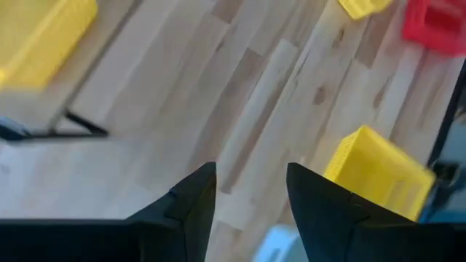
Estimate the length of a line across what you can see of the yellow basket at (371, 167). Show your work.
True size ~ 15.4 cm
Edge pixels: (338, 147), (426, 195)
Size in pixels = sqrt((426 - 338)**2 + (195 - 147)**2) = 100 px
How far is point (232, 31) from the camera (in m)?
0.40
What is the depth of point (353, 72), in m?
0.44
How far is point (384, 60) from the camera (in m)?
0.45
